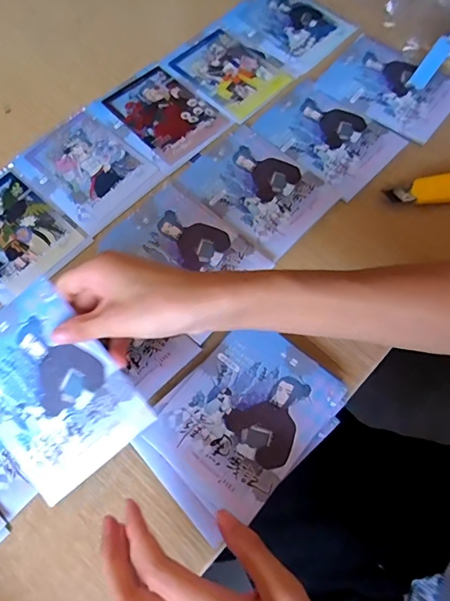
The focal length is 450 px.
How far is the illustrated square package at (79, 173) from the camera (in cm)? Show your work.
Endpoints: (44, 136), (129, 207)
Real span ≈ 12.4 cm
Span in pixels = √((129 − 44)² + (207 − 136)²) = 111 px
Depth = focal length × real span / span in pixels = 450 × 12.4 / 111 = 50.3 cm
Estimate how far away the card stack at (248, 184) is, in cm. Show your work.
Endpoints: (205, 150), (306, 231)
Real span ≈ 13.8 cm
Span in pixels = √((306 − 205)² + (231 − 150)²) = 129 px
Depth = focal length × real span / span in pixels = 450 × 13.8 / 129 = 48.1 cm
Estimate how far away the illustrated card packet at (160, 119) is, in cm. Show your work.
Endpoints: (89, 107), (230, 123)
Real span ≈ 16.5 cm
Span in pixels = √((230 − 89)² + (123 − 107)²) = 142 px
Depth = focal length × real span / span in pixels = 450 × 16.5 / 142 = 52.3 cm
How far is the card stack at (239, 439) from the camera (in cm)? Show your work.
Endpoints: (304, 352), (173, 499)
Real span ≈ 16.6 cm
Span in pixels = √((304 − 173)² + (499 − 352)²) = 197 px
Depth = focal length × real span / span in pixels = 450 × 16.6 / 197 = 37.9 cm
